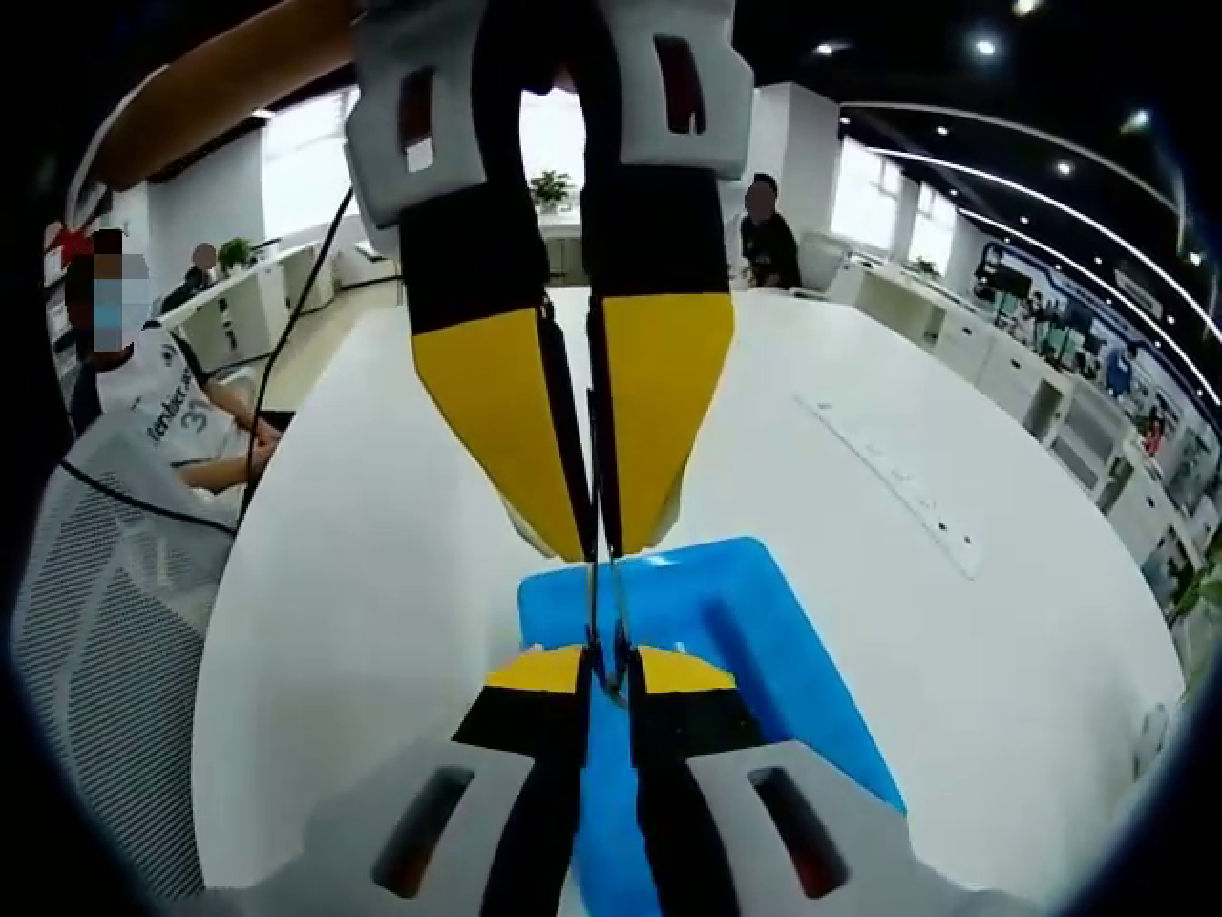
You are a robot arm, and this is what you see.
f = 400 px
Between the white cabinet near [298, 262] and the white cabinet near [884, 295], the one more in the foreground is the white cabinet near [884, 295].
